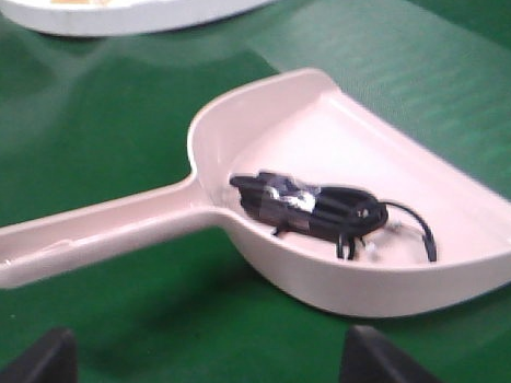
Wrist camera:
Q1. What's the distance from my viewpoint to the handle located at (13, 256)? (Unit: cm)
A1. Looking through the camera, the handle located at (13, 256) is about 26.9 cm away.

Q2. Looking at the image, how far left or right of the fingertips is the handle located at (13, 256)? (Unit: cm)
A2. The horizontal offset in the image from the tool tip to the handle located at (13, 256) is 9.5 cm to the left.

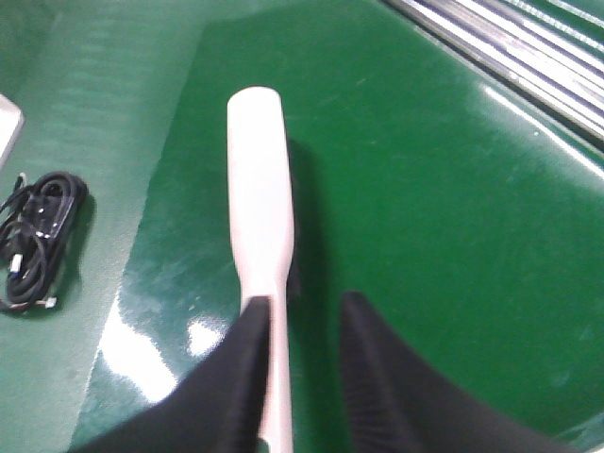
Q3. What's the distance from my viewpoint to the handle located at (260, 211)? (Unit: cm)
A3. Looking through the camera, the handle located at (260, 211) is about 27.1 cm away.

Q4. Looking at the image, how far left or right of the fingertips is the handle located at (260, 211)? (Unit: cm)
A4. The horizontal offset in the image from the tool tip to the handle located at (260, 211) is 2.3 cm to the left.

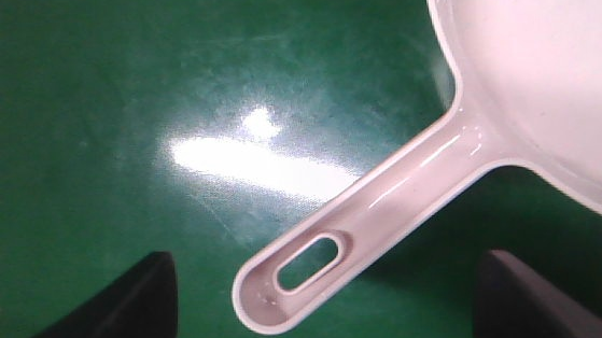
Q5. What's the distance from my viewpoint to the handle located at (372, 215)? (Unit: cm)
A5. Looking through the camera, the handle located at (372, 215) is about 21.3 cm away.

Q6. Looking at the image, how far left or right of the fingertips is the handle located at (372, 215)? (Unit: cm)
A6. The horizontal offset in the image from the tool tip to the handle located at (372, 215) is 1.8 cm to the right.

